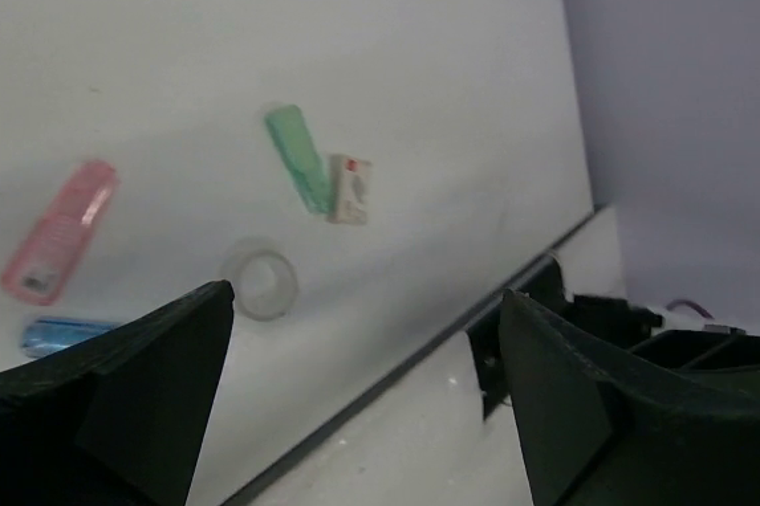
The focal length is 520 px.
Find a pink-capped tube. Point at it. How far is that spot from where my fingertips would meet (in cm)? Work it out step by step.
Where the fingertips would meet: pixel (362, 297), depth ≈ 14.9 cm
Pink-capped tube: pixel (40, 268), depth ≈ 26.9 cm
Forward = object depth - fingertip depth = 26.9 - 14.9 = 12.0 cm
Right of the fingertips ≈ -17.3 cm
Down from the fingertips ≈ -0.2 cm
Distance = √(forward² + right² + down²) = √(12.0² + (-17.3)² + (-0.2)²) = 21.1 cm
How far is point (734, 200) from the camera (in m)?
0.672
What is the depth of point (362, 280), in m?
0.443
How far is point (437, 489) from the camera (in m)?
0.517
